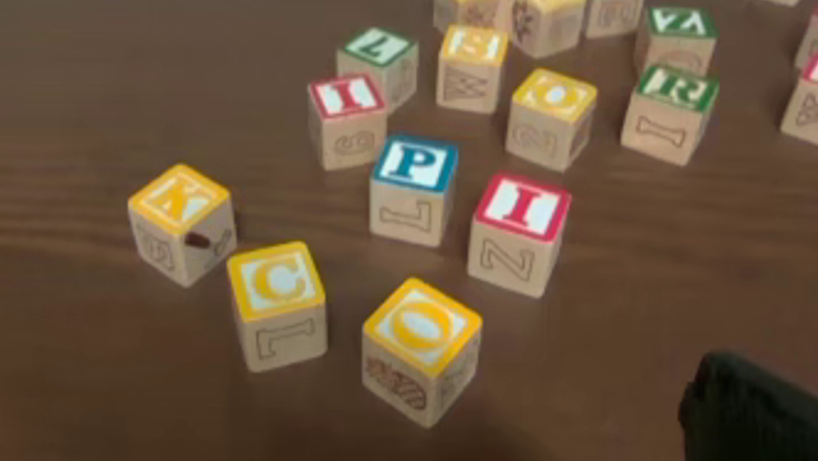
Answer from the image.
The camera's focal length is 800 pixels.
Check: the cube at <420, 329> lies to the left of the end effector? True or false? False
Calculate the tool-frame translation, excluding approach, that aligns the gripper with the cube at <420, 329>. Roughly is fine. The gripper should go 42 millimeters right and 103 millimeters down.
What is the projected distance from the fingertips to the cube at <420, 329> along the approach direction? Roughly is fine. Around 132 millimeters forward.
